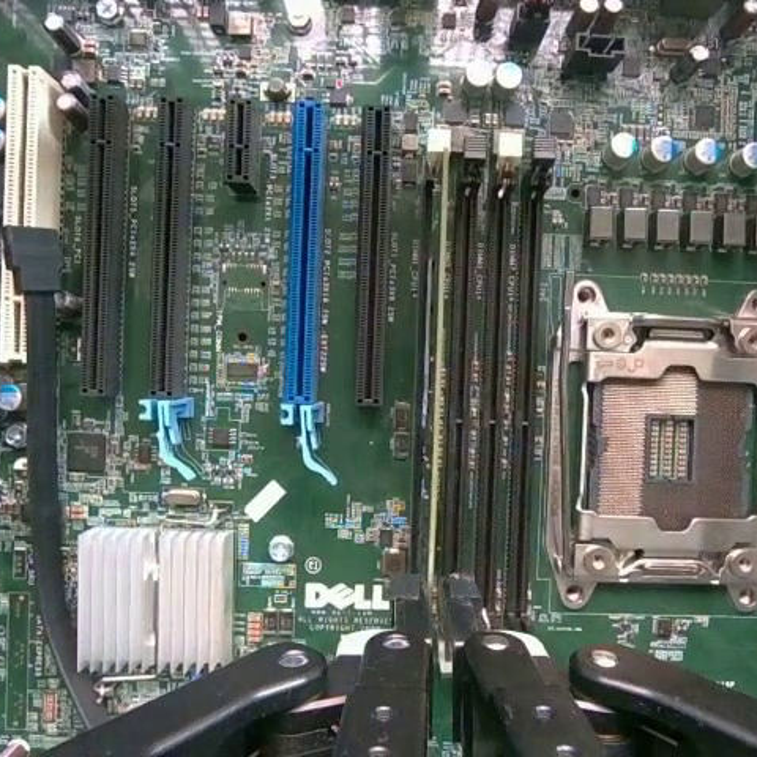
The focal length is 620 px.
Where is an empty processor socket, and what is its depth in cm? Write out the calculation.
Pixel: (675, 443)
Opposite edges: (665, 584), (670, 316)
Size in pixels = √((670 − 665)² + (584 − 316)²) = 268 px
Actual size ≈ 8.4 cm
Depth = focal length × actual size / size in pixels = 620 × 8.4 / 268 = 19.4 cm
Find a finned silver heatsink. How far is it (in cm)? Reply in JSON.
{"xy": [153, 592], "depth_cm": 18.5}
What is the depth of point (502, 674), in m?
0.095
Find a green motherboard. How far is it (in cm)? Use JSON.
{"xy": [262, 267], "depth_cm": 19.3}
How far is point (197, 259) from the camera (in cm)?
19.3
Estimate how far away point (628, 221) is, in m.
0.189
